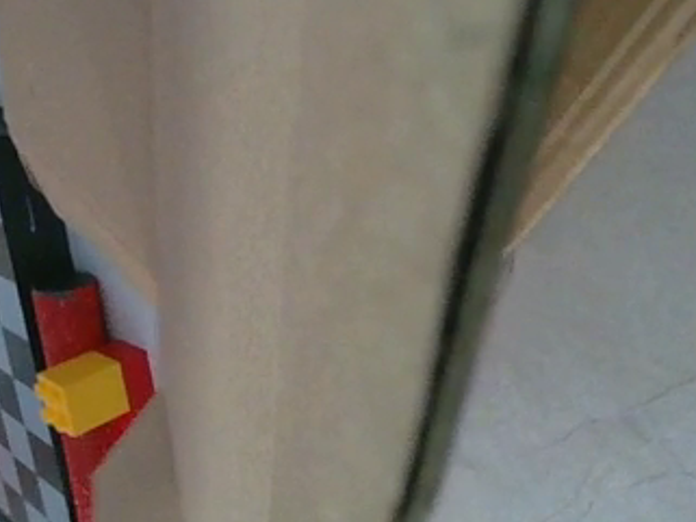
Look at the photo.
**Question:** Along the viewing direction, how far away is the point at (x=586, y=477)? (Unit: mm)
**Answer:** 300 mm

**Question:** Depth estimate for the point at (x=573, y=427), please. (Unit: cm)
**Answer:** 29.6 cm

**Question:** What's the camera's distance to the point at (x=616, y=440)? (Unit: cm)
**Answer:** 28.6 cm

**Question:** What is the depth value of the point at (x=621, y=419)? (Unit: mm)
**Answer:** 282 mm

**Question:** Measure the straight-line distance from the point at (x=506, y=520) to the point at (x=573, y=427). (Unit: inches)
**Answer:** 2.3 in

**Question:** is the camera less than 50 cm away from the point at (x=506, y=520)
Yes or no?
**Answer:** yes

